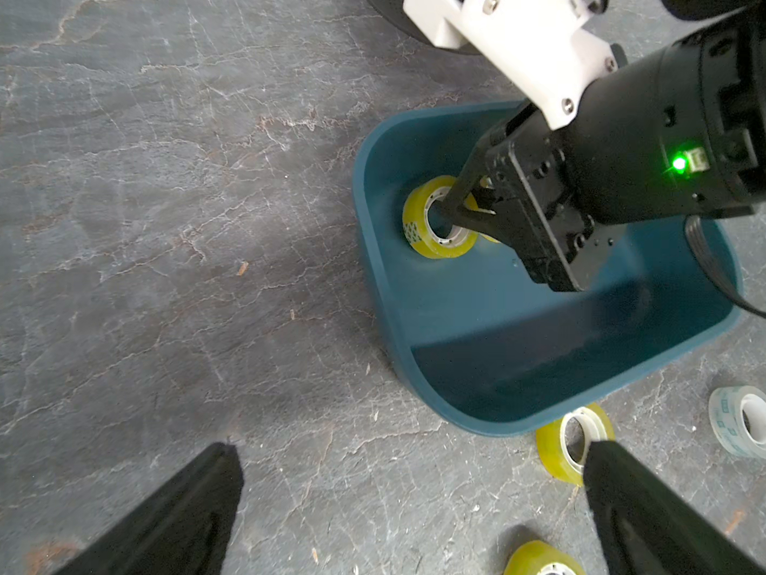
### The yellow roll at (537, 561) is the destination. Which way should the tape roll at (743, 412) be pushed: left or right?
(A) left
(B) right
(A)

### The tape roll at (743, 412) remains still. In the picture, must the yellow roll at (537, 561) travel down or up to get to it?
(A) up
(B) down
(A)

